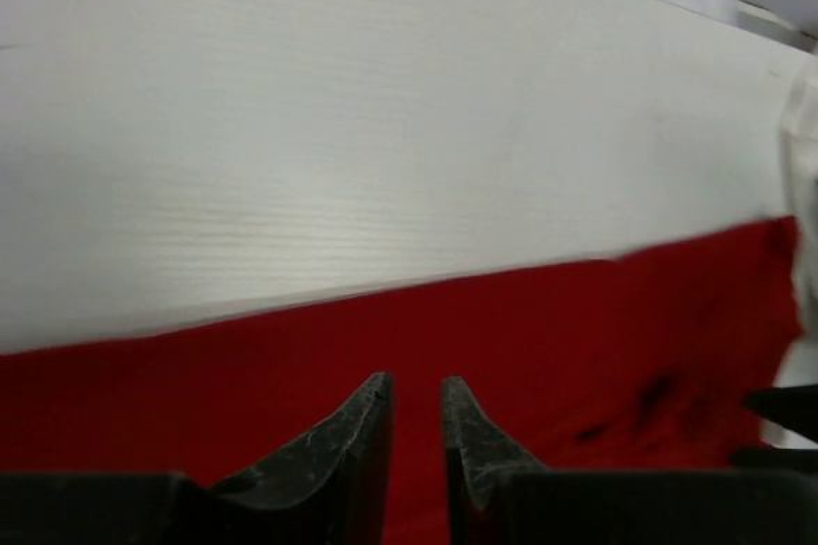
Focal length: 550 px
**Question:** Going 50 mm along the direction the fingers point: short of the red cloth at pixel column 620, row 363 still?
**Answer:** yes

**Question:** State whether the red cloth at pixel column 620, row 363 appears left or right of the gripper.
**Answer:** right

